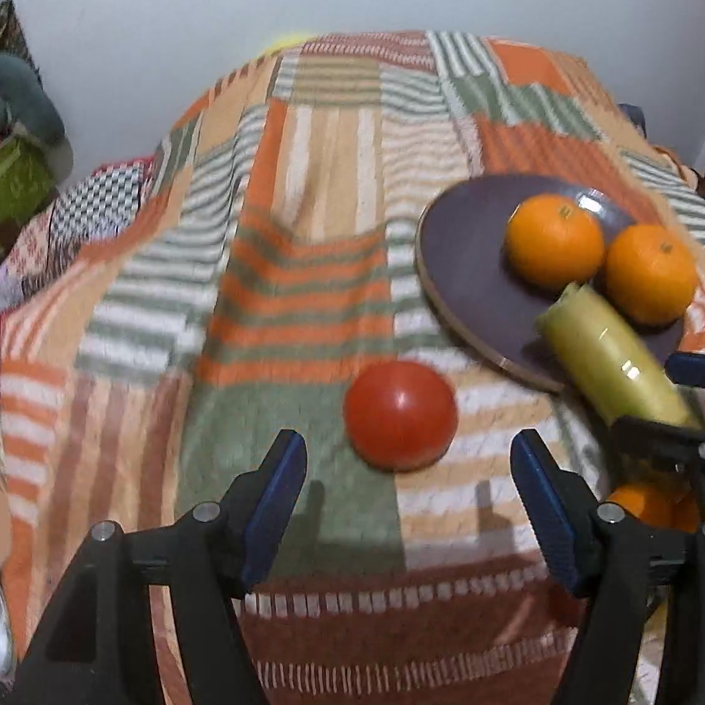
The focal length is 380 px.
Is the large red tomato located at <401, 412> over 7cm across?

No

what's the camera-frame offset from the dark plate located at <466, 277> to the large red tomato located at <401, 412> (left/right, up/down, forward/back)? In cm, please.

left by 3.7, down by 6.5 and back by 7.5

